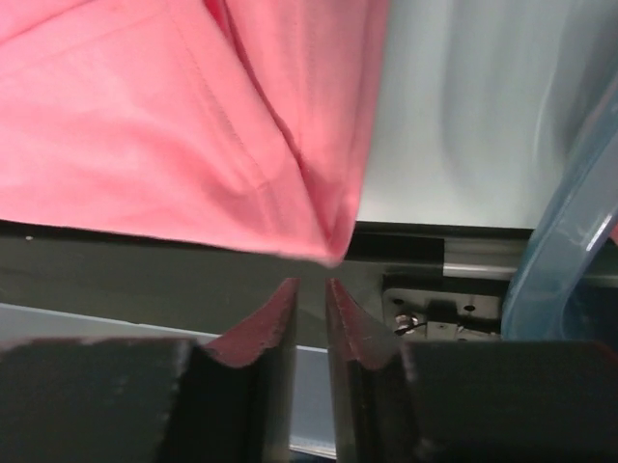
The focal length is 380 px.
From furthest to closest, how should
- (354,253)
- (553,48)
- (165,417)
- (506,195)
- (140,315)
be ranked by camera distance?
1. (140,315)
2. (354,253)
3. (506,195)
4. (553,48)
5. (165,417)

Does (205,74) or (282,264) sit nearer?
(205,74)

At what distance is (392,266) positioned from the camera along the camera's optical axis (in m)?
0.218

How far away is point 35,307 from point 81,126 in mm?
311

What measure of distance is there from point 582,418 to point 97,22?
18.6 cm

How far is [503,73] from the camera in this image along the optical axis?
13.8 cm

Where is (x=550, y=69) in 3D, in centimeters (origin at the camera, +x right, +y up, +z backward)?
(8.6, 5.8, -13.4)

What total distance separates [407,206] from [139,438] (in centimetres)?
17.1

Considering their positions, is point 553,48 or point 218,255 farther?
point 218,255

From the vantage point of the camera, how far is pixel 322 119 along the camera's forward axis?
150 mm

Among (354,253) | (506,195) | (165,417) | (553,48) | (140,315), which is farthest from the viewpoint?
(140,315)

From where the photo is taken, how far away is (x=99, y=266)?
302mm

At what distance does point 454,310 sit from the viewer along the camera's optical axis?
0.219m

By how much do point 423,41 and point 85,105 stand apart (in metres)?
0.155

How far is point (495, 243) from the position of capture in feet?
0.676

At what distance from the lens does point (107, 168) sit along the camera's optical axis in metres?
0.196

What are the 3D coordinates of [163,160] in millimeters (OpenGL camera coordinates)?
(-72, 35, -184)

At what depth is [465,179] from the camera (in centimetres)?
17.3

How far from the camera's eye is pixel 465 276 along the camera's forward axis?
0.209 meters

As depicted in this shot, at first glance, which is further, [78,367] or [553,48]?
[553,48]

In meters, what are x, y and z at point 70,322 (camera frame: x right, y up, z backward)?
(-0.262, -0.098, -0.410)

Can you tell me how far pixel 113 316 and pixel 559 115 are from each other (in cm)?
38.9
